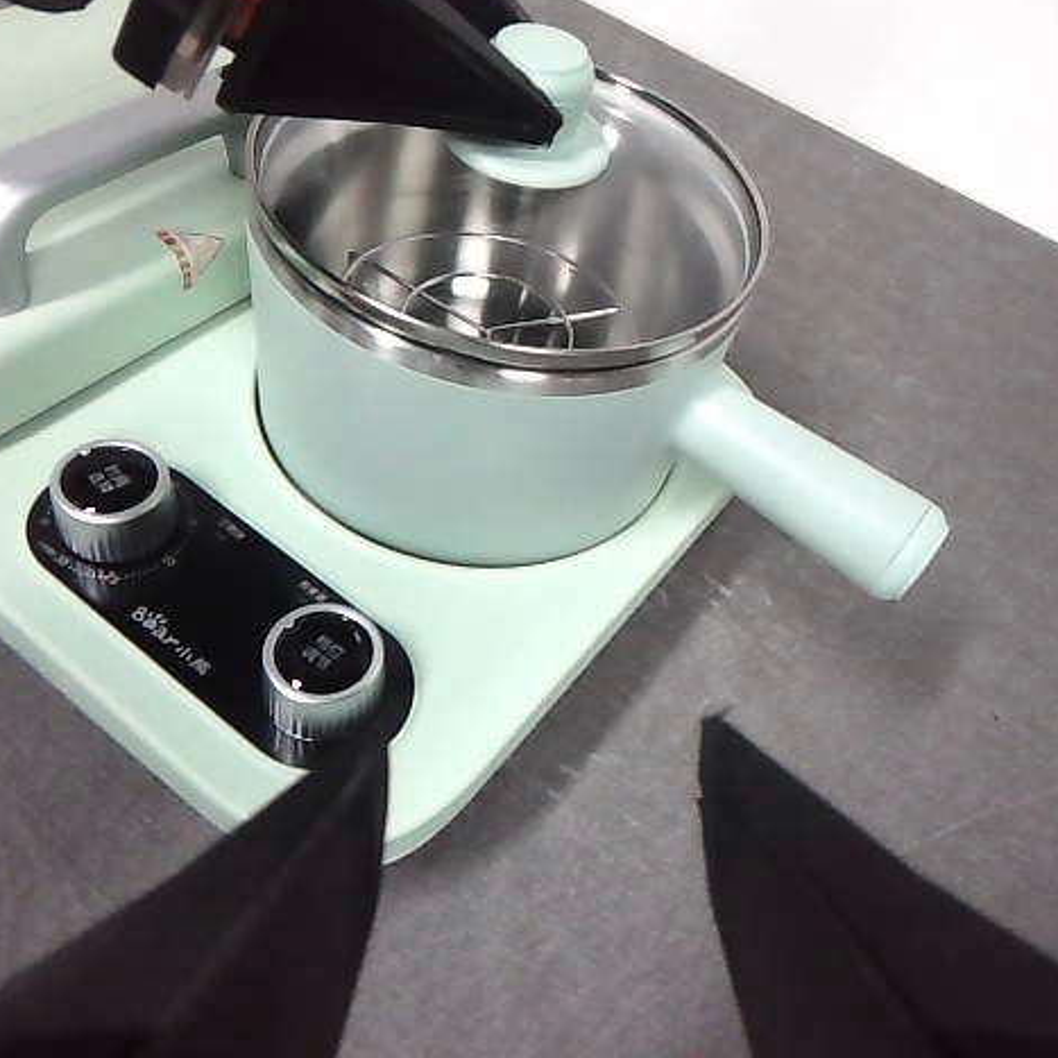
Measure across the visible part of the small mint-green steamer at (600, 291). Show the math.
Actual size ~ 15.6 cm
Endpoints: (578, 550), (618, 80)
Size in the image = sqrt((618 - 578)**2 + (550 - 80)**2) = 472 px
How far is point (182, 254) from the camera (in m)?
0.35
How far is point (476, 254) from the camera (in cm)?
36.7
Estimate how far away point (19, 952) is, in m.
0.29
